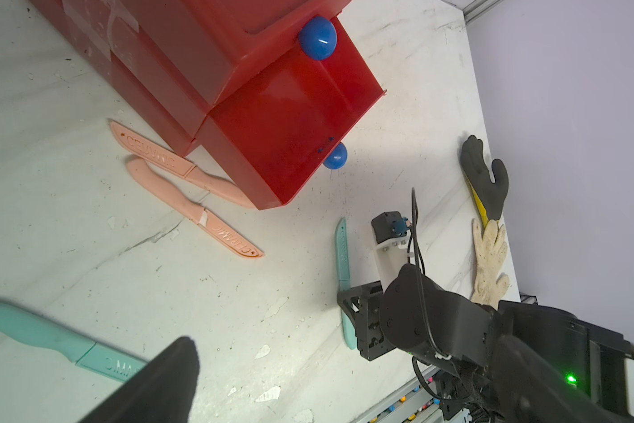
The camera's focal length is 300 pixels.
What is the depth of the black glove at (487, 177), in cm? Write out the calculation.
True span ~ 18.6 cm
Opposite edges: (471, 135), (501, 214)
Span in pixels = sqrt((501 - 471)**2 + (214 - 135)**2) = 85 px
Depth = focal length * true span / span in pixels = 300 * 18.6 / 85 = 65.6 cm
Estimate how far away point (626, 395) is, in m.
0.22
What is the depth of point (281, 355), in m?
0.37
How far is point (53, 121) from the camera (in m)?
0.28
